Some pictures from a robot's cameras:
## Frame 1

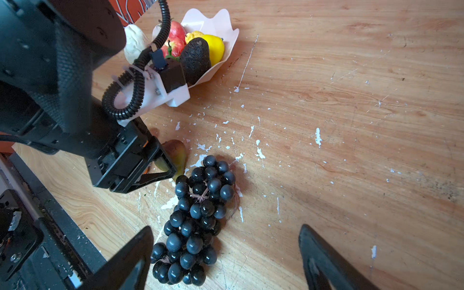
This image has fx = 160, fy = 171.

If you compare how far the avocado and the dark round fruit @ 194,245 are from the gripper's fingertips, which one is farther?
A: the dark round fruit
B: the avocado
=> B
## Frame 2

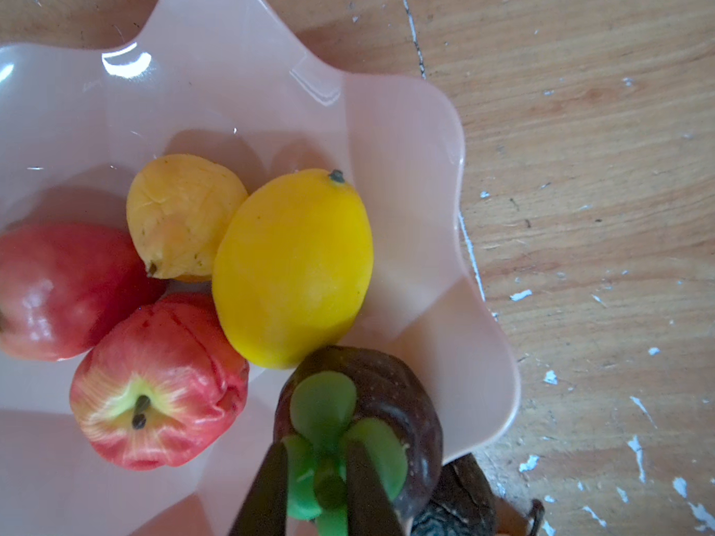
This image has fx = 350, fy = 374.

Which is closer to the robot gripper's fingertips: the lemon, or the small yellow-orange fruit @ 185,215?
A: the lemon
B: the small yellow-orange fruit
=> A
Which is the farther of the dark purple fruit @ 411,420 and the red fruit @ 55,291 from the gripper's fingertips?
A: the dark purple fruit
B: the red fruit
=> B
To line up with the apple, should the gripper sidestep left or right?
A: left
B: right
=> A
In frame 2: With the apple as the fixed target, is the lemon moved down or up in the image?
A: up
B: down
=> B
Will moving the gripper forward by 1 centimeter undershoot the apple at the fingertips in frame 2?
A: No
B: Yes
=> B
